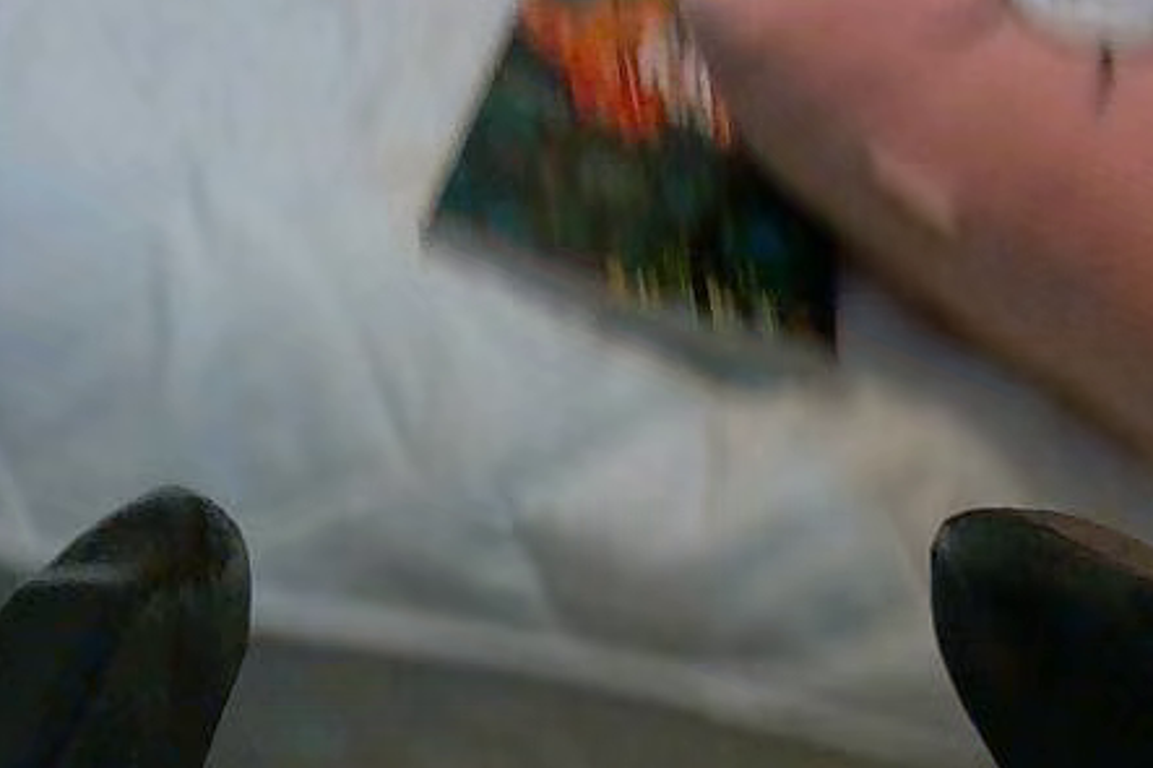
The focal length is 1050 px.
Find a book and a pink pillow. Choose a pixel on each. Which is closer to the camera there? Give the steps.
Book: at (602, 175), depth ≈ 35.7 cm
Pink pillow: at (1052, 76), depth ≈ 28.9 cm
Comparison: 28.9 < 35.7
Closer: pink pillow
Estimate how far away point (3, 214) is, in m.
0.314
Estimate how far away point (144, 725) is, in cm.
7.3
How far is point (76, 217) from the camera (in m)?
0.317
